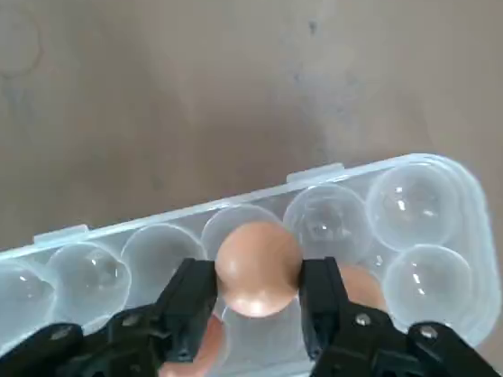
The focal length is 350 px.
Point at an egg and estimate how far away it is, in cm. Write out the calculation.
Location: (258, 262)
Endpoints: (259, 222), (259, 317)
Size in pixels = 317 − 222 = 95 px
Actual size ≈ 3.5 cm
Depth = focal length × actual size ÷ size in pixels = 350 × 3.5 ÷ 95 = 12.9 cm
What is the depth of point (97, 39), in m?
0.212
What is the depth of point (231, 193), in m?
0.220
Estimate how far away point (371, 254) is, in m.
0.197
